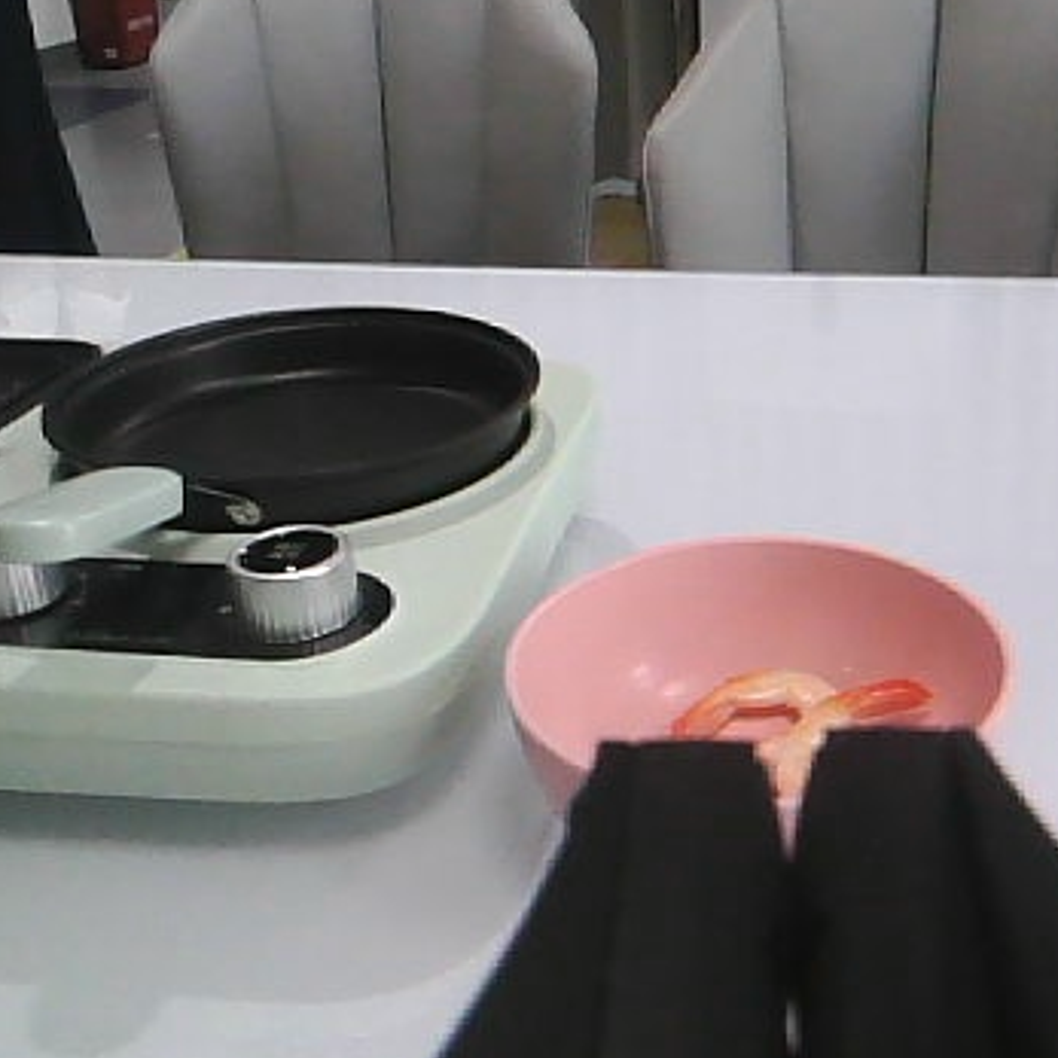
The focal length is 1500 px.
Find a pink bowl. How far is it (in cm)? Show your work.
Location: (635, 638)
Edges: (511, 695), (979, 607)
Size in pixels = √((979 - 511)² + (695 - 607)²) = 476 px
Physical size ≈ 13.2 cm
Depth = focal length × physical size / size in pixels = 1500 × 13.2 / 476 = 41.6 cm
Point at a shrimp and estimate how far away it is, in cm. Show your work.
Location: (766, 693)
Edges: (680, 715), (829, 683)
Size in pixels = √((829 - 680)² + (715 - 683)²) = 152 px
Physical size ≈ 4.5 cm
Depth = focal length × physical size / size in pixels = 1500 × 4.5 / 152 = 44.4 cm
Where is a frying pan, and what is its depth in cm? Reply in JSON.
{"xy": [339, 413], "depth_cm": 55.8}
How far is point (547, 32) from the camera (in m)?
1.697
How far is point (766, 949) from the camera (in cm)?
8.8
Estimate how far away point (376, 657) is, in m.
0.393
